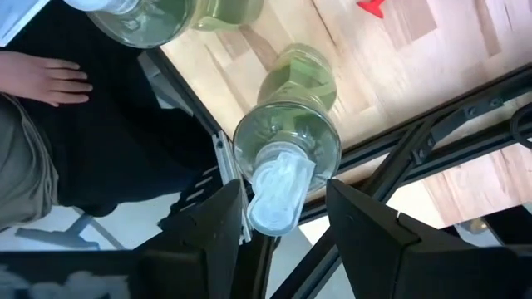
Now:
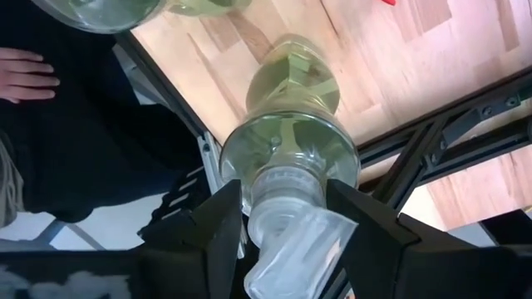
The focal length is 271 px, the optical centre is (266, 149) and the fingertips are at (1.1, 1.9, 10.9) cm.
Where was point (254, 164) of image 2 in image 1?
[257, 142]
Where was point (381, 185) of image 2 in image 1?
[371, 177]
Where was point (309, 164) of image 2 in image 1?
[302, 143]
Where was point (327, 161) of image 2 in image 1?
[316, 142]
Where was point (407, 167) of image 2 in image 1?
[396, 161]
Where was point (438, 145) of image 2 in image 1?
[426, 142]
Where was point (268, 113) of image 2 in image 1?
[271, 103]
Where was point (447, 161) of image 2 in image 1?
[439, 158]
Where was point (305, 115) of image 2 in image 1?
[300, 106]
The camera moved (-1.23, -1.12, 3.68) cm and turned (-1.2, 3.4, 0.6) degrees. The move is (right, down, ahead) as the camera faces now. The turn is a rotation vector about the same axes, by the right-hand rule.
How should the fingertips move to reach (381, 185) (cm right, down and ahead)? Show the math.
Same point in image 1: (371, 177)
Lens distortion: small
With the camera's turn undone = (371, 177) rotated by (1.2, -3.4, -0.6) degrees = (353, 170)
Shift in x = 353 - 381 = -28 px
Pixels from centre = 353 - 266 = 87 px
Depth = (focal length × move right - pixels from centre × move ahead) / shift = (271 × (-1.23) - 87 × 3.68) / (-28) = (-333.33 - 320.16) / (-28) = -653.49 / (-28) = 23.3 cm
Right of the camera ≈ 10.0 cm
Down from the camera ≈ 3.2 cm
From the fingertips = (right, down, depth) - fingertips = (10.0, 3.2, 23.3) - (1.1, 1.9, 10.9) = (8.9, 1.3, 12.4) cm
Between the fingers? no
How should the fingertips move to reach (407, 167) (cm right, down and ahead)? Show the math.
Same point in image 1: (396, 161)
Lens distortion: small
With the camera's turn undone = (396, 161) rotated by (1.2, -3.4, -0.6) degrees = (377, 154)
Shift in x = 377 - 407 = -30 px
Pixels from centre = 377 - 266 = 111 px
Depth = (focal length × move right - pixels from centre × move ahead) / shift = (271 × (-1.23) - 111 × 3.68) / (-30) = (-333.33 - 408.48) / (-30) = -741.81 / (-30) = 24.7 cm
Right of the camera ≈ 13.0 cm
Down from the camera ≈ 1.7 cm
From the fingertips = (right, down, depth) - fingertips = (13.0, 1.7, 24.7) - (1.1, 1.9, 10.9) = (11.9, -0.2, 13.8) cm
Between the fingers? no
